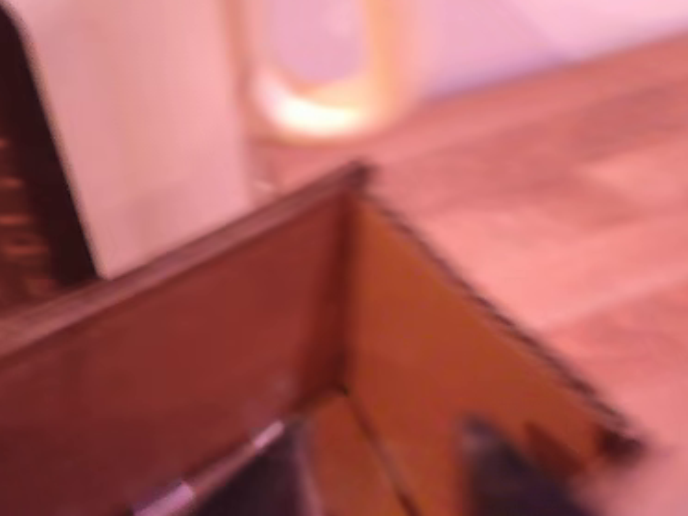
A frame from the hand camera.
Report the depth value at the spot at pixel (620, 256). 17.3 inches
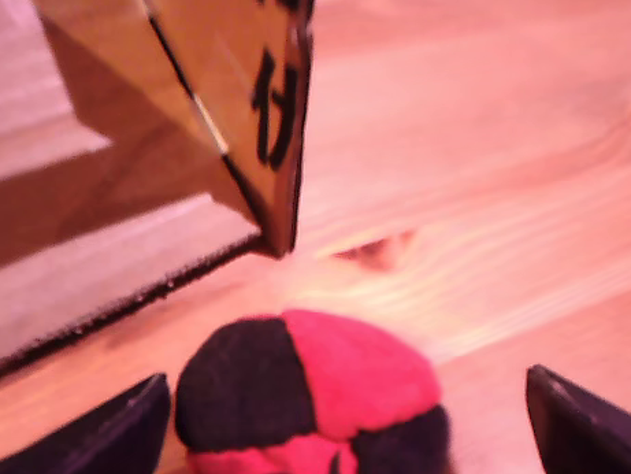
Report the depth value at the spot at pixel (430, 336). 7.0 inches
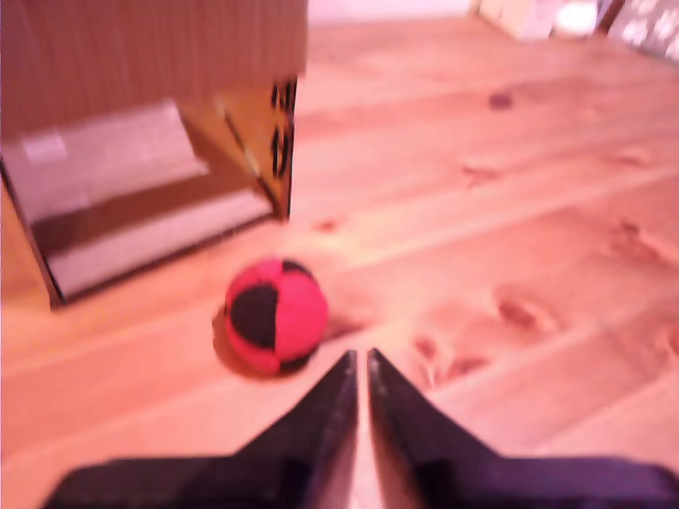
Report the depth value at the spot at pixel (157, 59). 7.9 inches
